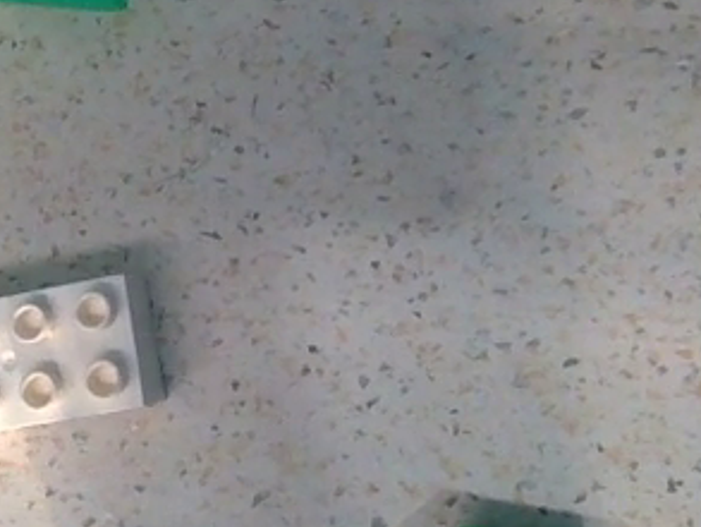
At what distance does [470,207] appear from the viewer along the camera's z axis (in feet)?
0.76

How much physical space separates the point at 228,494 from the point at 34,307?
6.6 cm

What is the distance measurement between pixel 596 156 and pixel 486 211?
2.9 cm

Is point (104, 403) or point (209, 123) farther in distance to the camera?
point (209, 123)

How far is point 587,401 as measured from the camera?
0.747 feet

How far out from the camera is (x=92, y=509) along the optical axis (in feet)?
0.77

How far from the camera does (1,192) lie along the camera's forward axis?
0.24 metres

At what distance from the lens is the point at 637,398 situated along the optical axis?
0.745 ft

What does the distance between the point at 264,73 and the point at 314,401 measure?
83 mm

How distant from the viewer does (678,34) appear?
9.10 inches

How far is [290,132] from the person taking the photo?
0.24m

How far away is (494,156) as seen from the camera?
0.762ft

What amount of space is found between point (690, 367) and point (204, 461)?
0.382ft

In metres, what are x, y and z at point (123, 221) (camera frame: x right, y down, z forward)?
(-0.059, -0.011, 0.238)

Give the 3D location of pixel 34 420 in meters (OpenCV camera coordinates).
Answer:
(-0.075, 0.037, 0.217)

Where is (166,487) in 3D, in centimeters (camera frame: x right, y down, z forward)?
(-4.6, 5.6, 23.3)

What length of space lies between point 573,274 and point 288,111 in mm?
80

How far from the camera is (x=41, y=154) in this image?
24.0 centimetres

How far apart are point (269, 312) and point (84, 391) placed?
49 mm
